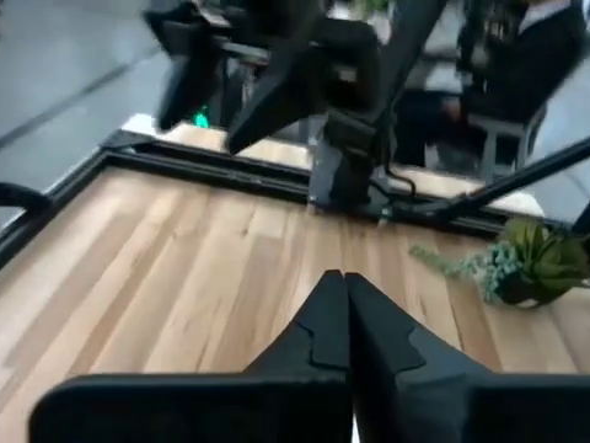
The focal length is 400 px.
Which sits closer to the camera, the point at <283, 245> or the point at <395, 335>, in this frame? The point at <395, 335>
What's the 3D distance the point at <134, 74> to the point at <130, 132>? About 2980 mm
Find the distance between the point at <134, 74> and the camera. About 3261 mm
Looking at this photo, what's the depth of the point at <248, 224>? About 550 mm
